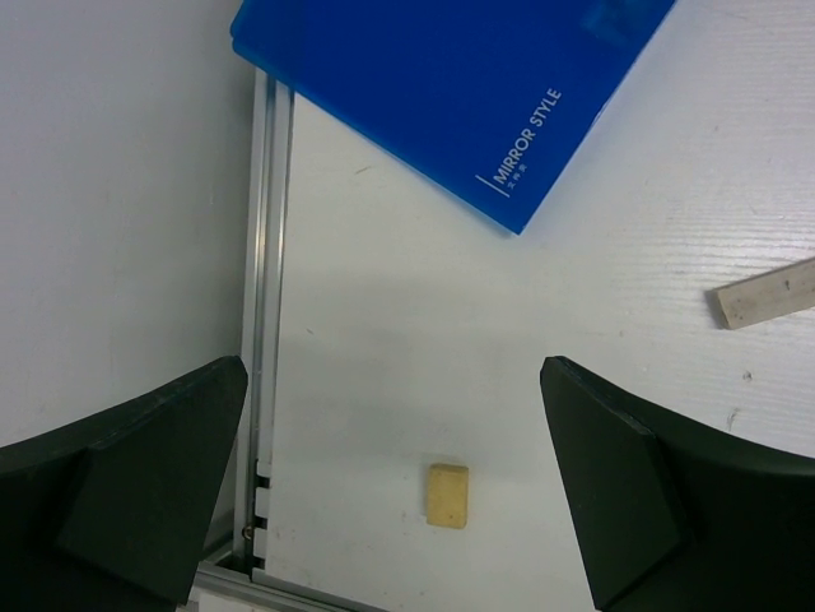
To avoid the blue folder, the gripper should sidestep left.
Compared with the small yellow eraser, the jaws are further to the left in the image.
The vertical direction in the picture that takes the small yellow eraser to the blue folder is up.
